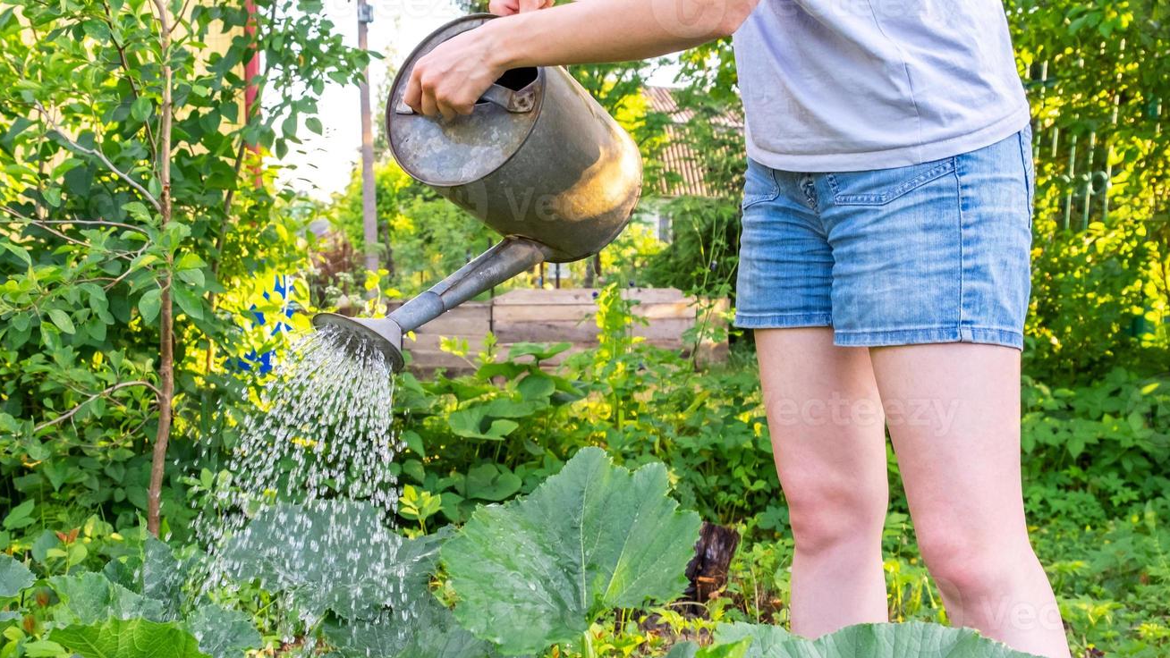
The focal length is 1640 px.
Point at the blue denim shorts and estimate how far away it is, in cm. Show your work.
Position in the image: (893, 248)
Opposite edges: (741, 265), (1032, 238)
Size in pixels = √((1032 - 741)² + (265 - 238)²) = 292 px
Actual size ≈ 33.9 cm
Depth = focal length × actual size / size in pixels = 1640 × 33.9 / 292 = 190.4 cm
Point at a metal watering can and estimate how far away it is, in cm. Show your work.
Position in the image: (507, 182)
Opposite edges: (350, 346), (589, 96)
Size in pixels = √((589 - 350)² + (346 - 96)²) = 346 px
Actual size ≈ 45.6 cm
Depth = focal length × actual size / size in pixels = 1640 × 45.6 / 346 = 216.1 cm
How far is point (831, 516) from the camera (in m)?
2.118
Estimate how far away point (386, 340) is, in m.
2.109
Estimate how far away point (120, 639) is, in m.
1.684
